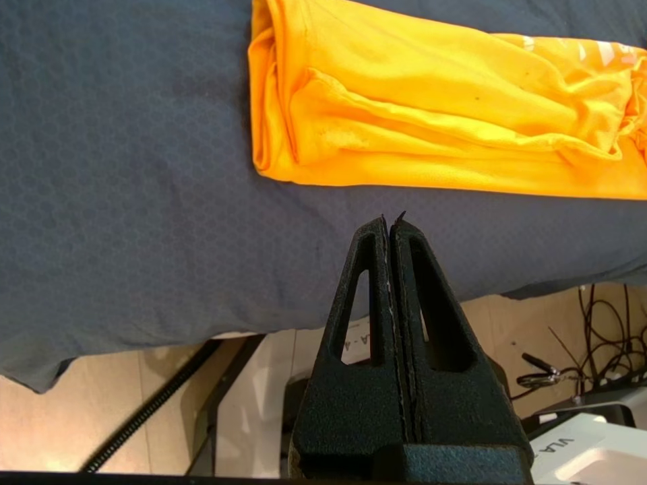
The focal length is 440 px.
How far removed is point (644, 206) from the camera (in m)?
0.45

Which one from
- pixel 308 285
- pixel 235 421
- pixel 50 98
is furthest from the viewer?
pixel 235 421

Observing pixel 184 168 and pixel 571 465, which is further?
pixel 571 465

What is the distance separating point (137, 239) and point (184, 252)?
2.7 centimetres

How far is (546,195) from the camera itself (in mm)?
374

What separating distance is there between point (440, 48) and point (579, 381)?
3.936 ft

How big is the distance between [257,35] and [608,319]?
1367 mm

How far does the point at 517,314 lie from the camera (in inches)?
43.82

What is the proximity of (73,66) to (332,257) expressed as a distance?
0.19 metres

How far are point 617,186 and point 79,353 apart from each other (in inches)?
18.98

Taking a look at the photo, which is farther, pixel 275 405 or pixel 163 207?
pixel 275 405

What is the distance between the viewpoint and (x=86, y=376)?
2.480ft

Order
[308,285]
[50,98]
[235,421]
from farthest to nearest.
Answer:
[235,421]
[308,285]
[50,98]

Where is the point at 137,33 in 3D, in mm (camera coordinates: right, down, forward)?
(-105, -118, 255)

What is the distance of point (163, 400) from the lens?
79.5cm

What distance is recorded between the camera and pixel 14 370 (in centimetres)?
32.6

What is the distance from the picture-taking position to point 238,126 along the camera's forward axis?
0.28 metres

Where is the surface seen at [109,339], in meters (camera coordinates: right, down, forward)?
(-0.141, 0.064, 0.297)

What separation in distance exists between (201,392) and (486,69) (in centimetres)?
72.5

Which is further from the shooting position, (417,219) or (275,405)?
(275,405)

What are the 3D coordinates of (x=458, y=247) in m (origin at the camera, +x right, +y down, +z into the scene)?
(0.113, 0.004, 0.363)

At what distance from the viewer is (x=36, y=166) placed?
23.5 centimetres

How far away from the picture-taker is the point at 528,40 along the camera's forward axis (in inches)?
14.11
